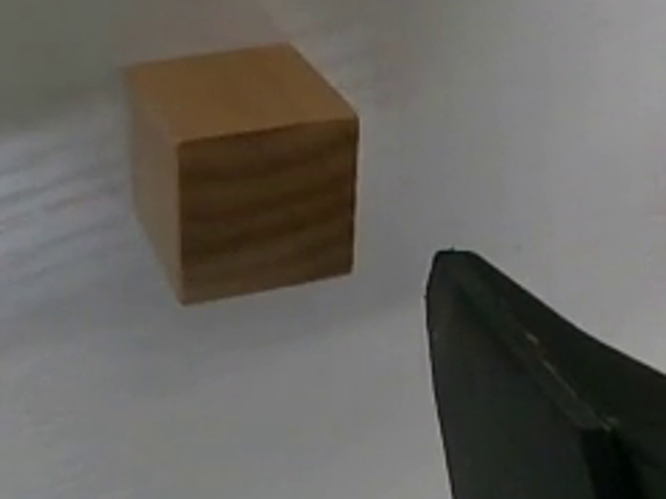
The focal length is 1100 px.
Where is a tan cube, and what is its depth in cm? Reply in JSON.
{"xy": [246, 143], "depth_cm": 13.6}
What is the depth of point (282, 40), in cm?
15.8
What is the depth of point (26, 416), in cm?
17.4
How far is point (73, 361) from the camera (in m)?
0.172
